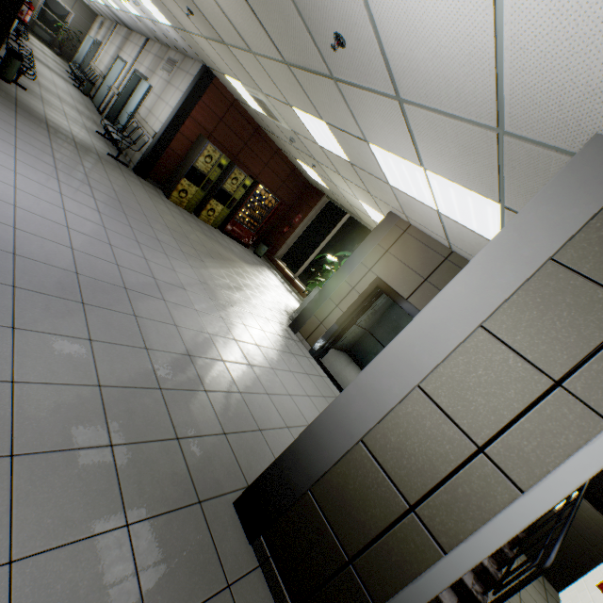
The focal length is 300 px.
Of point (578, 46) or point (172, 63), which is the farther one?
point (172, 63)

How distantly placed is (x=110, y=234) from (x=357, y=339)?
637cm

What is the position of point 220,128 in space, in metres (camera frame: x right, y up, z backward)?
(-2.32, 4.93, -8.59)

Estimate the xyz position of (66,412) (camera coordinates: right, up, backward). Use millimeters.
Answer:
(-1513, -713, -1940)

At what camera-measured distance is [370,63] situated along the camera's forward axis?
261 centimetres

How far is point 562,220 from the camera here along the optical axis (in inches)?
64.1

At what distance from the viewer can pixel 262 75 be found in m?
5.02

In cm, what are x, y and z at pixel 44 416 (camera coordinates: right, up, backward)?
(-156, -70, -183)

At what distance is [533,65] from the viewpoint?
5.24ft

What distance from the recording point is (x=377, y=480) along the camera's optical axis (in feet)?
5.89

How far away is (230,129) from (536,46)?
8.78 meters

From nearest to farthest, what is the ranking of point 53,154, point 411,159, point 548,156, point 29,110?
point 548,156 → point 411,159 → point 53,154 → point 29,110

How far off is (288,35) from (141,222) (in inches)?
154

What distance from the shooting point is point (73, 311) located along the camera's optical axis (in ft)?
8.74

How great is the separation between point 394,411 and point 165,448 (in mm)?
1670

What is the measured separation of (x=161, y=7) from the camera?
604cm

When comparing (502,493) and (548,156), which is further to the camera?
(548,156)

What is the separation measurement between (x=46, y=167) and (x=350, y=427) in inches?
227

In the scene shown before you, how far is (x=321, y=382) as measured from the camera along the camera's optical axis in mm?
5473

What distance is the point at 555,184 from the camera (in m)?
1.69

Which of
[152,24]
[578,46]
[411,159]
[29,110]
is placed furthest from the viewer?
[152,24]

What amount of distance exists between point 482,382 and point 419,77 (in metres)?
2.25

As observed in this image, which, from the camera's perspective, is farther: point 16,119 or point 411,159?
point 16,119
